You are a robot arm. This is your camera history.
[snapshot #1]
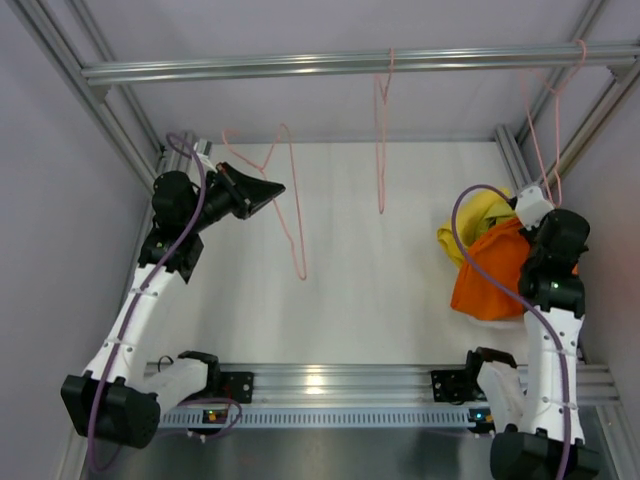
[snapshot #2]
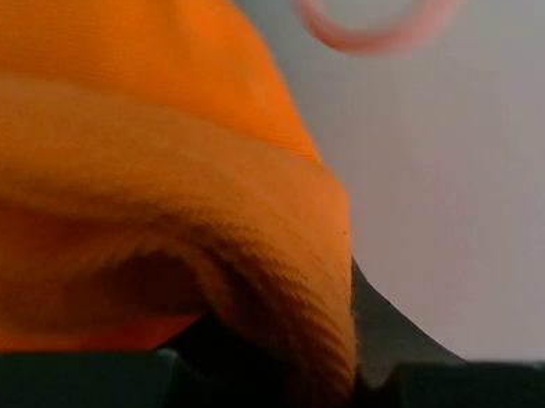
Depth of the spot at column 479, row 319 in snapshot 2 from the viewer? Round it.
~25 cm

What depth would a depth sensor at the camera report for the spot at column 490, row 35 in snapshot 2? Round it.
~23 cm

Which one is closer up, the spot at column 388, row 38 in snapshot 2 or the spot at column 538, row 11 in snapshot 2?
the spot at column 538, row 11 in snapshot 2

